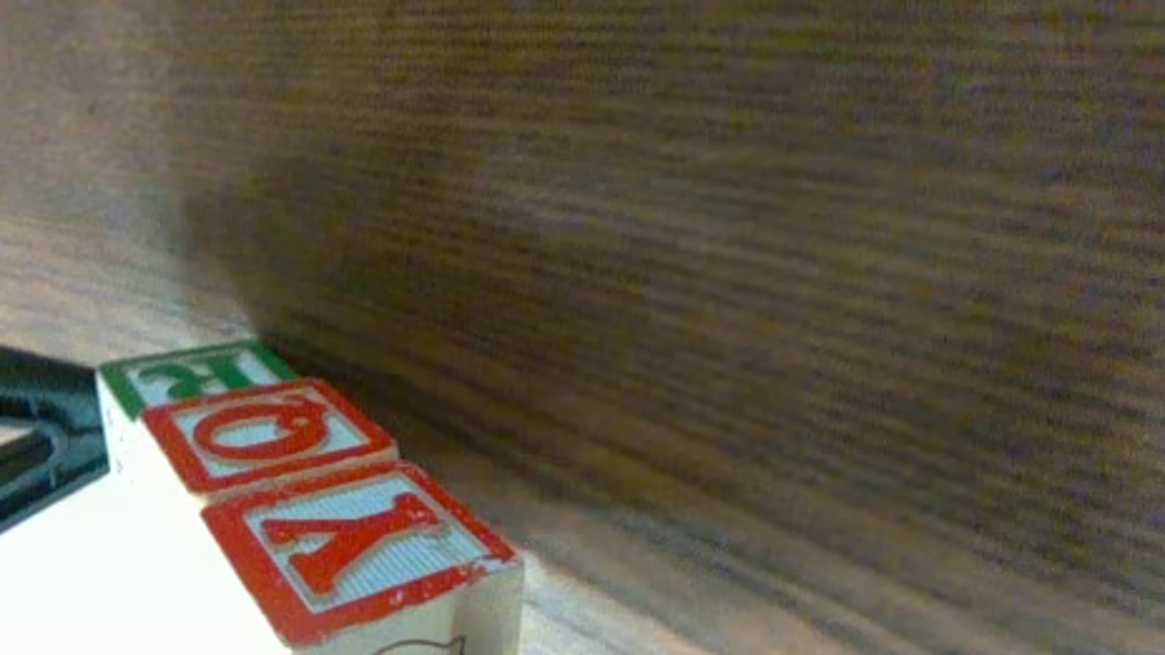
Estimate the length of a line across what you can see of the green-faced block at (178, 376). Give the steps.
True span ≈ 2.9 cm
Edge pixels: (114, 392), (270, 354)
Apparent span = √((270 - 114)² + (392 - 354)²) = 161 px
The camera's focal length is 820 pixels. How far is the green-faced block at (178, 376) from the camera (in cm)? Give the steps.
Distance from the camera = focal length × true span / apparent span = 820 × 2.9 / 161 = 14.8 cm
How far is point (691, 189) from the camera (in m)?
0.095
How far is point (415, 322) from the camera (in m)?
0.131
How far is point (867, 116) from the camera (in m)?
0.080
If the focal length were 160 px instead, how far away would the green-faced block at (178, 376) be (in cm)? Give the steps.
Distance from the camera = focal length × true span / apparent span = 160 × 2.9 / 161 = 2.9 cm
